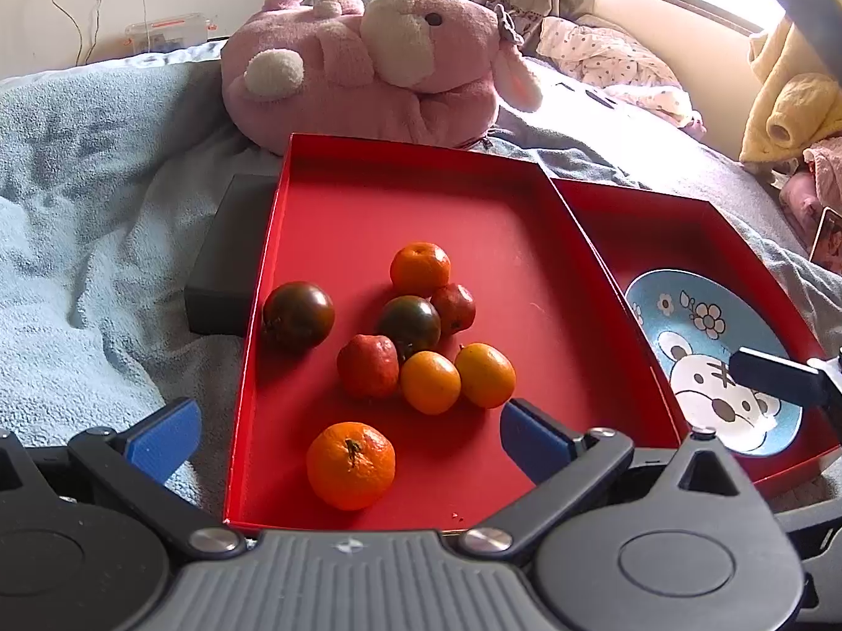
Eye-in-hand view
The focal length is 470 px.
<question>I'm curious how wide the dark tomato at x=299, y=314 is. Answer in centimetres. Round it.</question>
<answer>4 centimetres.</answer>
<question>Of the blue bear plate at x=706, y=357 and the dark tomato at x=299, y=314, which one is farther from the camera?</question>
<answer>The blue bear plate.</answer>
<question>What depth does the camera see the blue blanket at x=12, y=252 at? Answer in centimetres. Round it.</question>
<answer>31 centimetres.</answer>
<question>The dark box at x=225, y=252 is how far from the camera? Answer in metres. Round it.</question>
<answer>0.33 metres.</answer>
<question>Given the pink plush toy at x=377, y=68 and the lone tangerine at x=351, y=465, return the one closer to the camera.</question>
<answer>The lone tangerine.</answer>
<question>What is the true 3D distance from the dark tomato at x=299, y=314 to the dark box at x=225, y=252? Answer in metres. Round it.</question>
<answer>0.11 metres.</answer>
